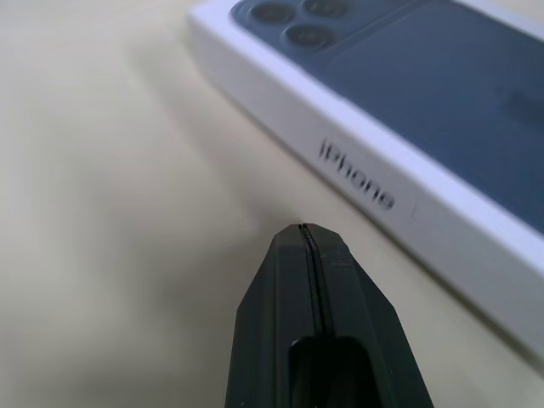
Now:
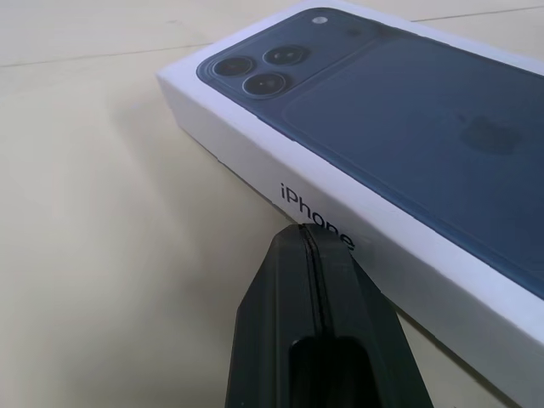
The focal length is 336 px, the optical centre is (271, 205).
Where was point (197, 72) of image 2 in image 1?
[230, 16]
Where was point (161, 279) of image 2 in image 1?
[201, 230]
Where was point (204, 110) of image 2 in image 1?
[246, 58]
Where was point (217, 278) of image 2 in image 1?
[257, 231]
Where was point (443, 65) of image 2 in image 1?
[483, 34]
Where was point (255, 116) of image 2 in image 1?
[304, 68]
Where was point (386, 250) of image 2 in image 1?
[439, 208]
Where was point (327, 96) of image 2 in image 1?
[375, 55]
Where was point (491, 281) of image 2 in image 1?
[539, 240]
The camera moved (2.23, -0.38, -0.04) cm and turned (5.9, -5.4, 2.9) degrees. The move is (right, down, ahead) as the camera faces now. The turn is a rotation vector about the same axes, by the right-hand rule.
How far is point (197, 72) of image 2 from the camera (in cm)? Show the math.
Match in image 1: (230, 16)
Lens distortion: small
Without the rotation = (230, 16) rotated by (-5.9, 5.4, -2.9) degrees = (255, 62)
Shift in x = 255 − 197 = 58 px
Pixels from centre = 255 − 271 = -16 px
Depth = (focal length × move right − pixels from centre × move ahead) ÷ shift = (336 × 2.23 − (-16) × (-0.04)) ÷ 58 = (749.28 − 0.64) ÷ 58 = 748.64 ÷ 58 = 12.9 cm
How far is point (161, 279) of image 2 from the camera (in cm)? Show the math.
Match in image 1: (201, 230)
Lens distortion: small
Without the rotation = (201, 230) rotated by (-5.9, 5.4, -2.9) degrees = (235, 267)
Shift in x = 235 − 161 = 74 px
Pixels from centre = 235 − 271 = -36 px
Depth = (focal length × move right − pixels from centre × move ahead) ÷ shift = (336 × 2.23 − (-36) × (-0.04)) ÷ 74 = (749.28 − 1.44) ÷ 74 = 747.84 ÷ 74 = 10.1 cm
